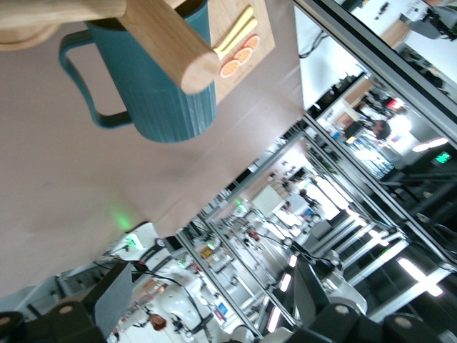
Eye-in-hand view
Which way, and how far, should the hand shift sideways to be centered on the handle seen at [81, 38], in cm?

Left: 11.2 cm.

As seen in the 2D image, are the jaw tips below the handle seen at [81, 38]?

Yes.

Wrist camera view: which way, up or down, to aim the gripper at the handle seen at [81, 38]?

Up.

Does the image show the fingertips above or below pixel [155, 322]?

Above.

